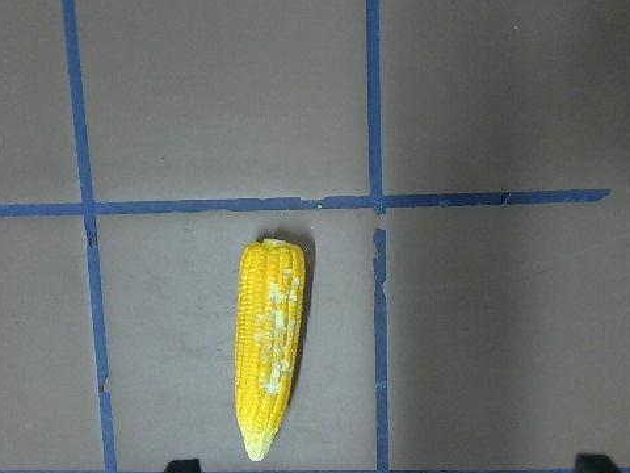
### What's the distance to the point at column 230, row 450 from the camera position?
I'd estimate 0.526m.

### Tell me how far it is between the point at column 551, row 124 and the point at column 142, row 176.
Close to 0.326m.

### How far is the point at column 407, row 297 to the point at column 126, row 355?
~0.243m

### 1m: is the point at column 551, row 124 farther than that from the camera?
Nope

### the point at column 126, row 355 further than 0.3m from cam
Yep

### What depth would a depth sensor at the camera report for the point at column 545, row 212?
The camera is 0.478m from the point at column 545, row 212.

